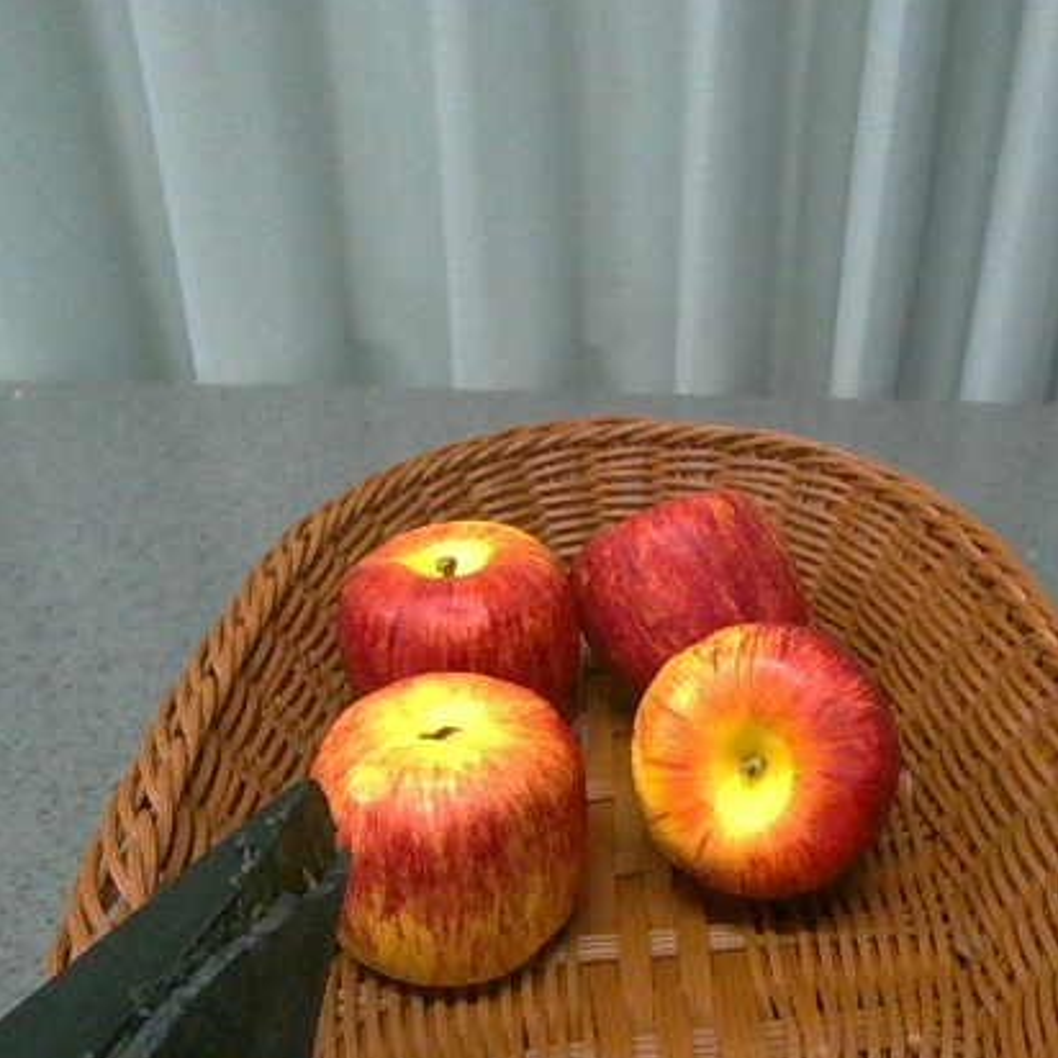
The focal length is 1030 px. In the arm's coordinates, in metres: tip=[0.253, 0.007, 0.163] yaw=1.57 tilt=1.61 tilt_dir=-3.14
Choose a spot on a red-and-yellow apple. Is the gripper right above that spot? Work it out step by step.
Red-and-yellow apple: at (455, 597)
Where the gripper would land: below the image
Error right in the image ~ -0.062 m
Error up in the image ~ 0.172 m
Image right, in the arm's axes = (cos(yaw), sin(yaw)) = (cos(1.57), sin(1.57)) = (0.001, 1.000)
Image up, in the arm's axes = (-sin(yaw), cos(yaw)) = (-1.000, 0.001)
Move = error right * image right + error up * image up = -0.062 * (0.001, 1.000) + 0.172 * (-1.000, 0.001) = (-0.172, -0.062) m
Goal = tip + move = (0.253, 0.007) + (-0.172, -0.062) = (0.081, -0.055) m
Length of the move = sqrt((-0.172)**2 + (-0.062)**2) = 0.183 m
Lined up (within 0.02 m)? 0.183 >= 0.02, so no
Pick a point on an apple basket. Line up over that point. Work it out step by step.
Apple basket: at (987, 1007)
Where the gripper would land: below the image
Error right in the image ~ 0.074 m
Error up in the image ~ 0.087 m
Image right, in the arm's axes = (cos(yaw), sin(yaw)) = (cos(1.57), sin(1.57)) = (0.001, 1.000)
Image up, in the arm's axes = (-sin(yaw), cos(yaw)) = (-1.000, 0.001)
Move = error right * image right + error up * image up = 0.074 * (0.001, 1.000) + 0.087 * (-1.000, 0.001) = (-0.087, 0.074) m
Goal = tip + move = (0.253, 0.007) + (-0.087, 0.074) = (0.166, 0.081) m
Length of the move = sqrt((-0.087)**2 + 0.074**2) = 0.114 m
Lined up before the move (within 0.02 m)? 0.114 >= 0.02, so no
